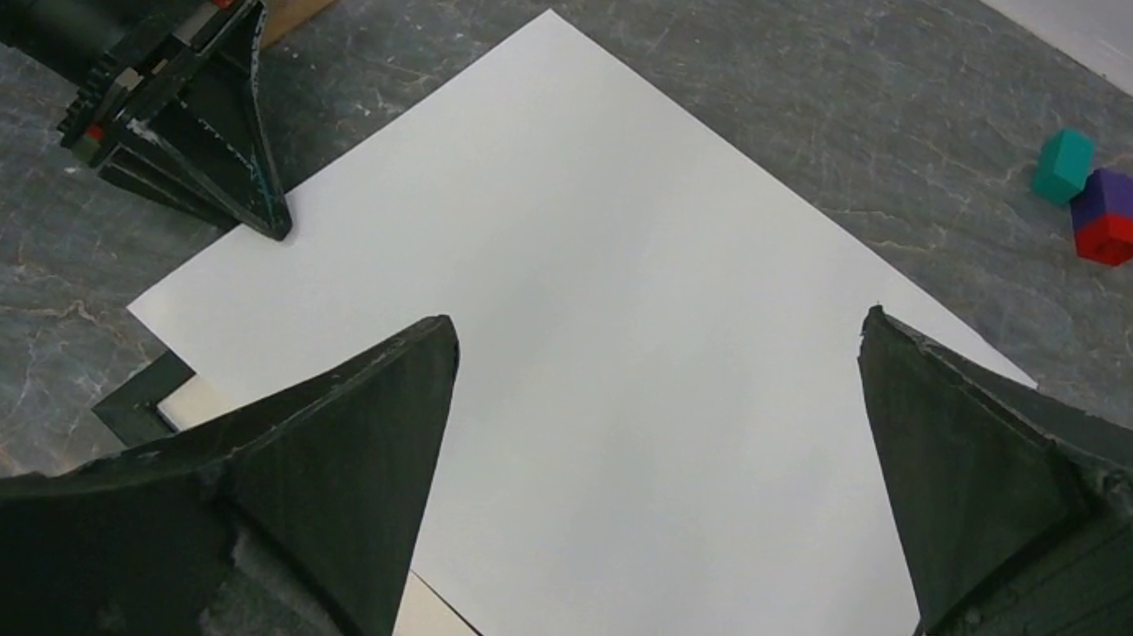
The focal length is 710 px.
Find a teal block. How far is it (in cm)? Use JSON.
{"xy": [1064, 156], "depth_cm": 50.7}
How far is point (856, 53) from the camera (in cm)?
54.1
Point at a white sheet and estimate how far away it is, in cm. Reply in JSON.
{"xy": [659, 508], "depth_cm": 36.4}
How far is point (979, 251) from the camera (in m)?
0.483
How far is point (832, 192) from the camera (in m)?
0.478
